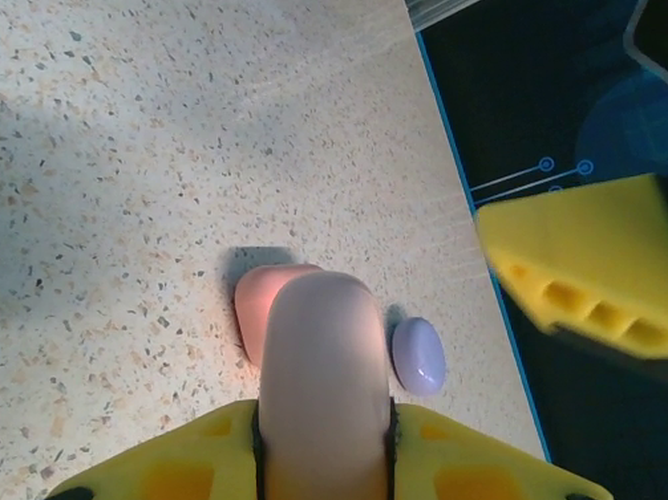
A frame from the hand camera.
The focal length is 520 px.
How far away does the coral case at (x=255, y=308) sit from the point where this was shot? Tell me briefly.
That's 20.0 cm.

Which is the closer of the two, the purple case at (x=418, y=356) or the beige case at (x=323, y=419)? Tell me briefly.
That's the beige case.

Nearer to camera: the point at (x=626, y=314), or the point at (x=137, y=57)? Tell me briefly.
The nearer one is the point at (x=626, y=314).

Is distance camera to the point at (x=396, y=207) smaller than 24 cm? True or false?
False

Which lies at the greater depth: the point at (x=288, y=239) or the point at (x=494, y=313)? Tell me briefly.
The farther one is the point at (x=494, y=313).

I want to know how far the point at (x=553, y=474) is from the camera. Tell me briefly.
About 6.7 cm from the camera.

